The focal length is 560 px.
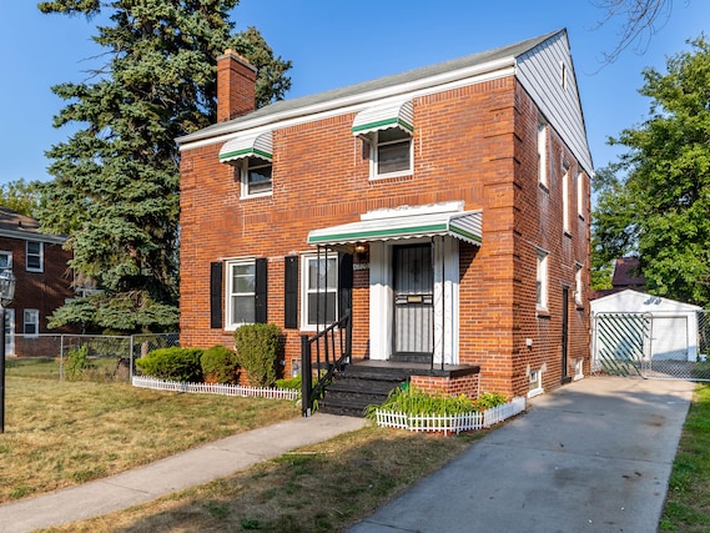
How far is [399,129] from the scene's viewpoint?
10.5 m

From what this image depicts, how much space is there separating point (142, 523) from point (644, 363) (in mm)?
20558

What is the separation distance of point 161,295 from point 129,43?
927cm

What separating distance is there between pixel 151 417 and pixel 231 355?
10.7 ft

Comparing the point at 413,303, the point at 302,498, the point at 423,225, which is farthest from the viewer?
the point at 413,303

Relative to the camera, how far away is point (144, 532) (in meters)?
4.40

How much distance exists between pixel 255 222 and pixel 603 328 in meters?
15.3

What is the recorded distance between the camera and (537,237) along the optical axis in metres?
11.0

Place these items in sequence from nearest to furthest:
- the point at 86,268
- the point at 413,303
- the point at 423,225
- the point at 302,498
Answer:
the point at 302,498 → the point at 423,225 → the point at 413,303 → the point at 86,268

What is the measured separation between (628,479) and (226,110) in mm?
13339

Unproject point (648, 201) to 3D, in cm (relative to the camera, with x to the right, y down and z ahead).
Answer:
(1232, -273, 2326)

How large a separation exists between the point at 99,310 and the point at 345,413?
37.5 feet

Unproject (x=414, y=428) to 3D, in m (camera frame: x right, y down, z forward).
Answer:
(0.83, 2.25, 7.74)

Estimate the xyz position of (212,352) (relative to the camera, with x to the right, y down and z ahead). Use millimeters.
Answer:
(-3114, 1886, 12289)

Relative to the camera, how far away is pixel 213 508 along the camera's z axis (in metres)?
4.90

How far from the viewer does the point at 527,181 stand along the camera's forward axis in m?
10.4

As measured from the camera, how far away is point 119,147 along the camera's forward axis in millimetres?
17596

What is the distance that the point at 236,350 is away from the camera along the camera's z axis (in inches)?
484

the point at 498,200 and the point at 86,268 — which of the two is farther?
the point at 86,268

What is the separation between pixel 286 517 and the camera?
4678 millimetres

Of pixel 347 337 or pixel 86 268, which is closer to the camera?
pixel 347 337

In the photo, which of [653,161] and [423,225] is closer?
[423,225]

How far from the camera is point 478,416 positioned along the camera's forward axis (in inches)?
314
